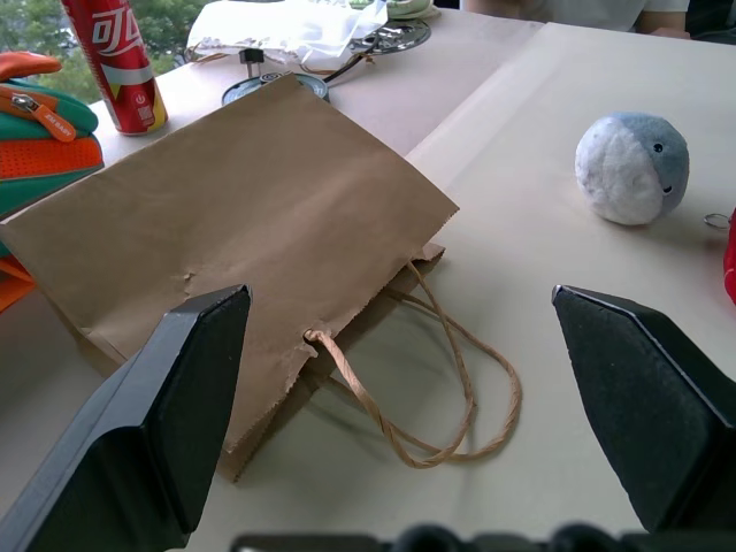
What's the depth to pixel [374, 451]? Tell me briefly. Looks like 21.6 cm.
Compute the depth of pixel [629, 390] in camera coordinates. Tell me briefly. 7.7 cm, roughly.
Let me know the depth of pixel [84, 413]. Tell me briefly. Somewhere near 6.2 cm.
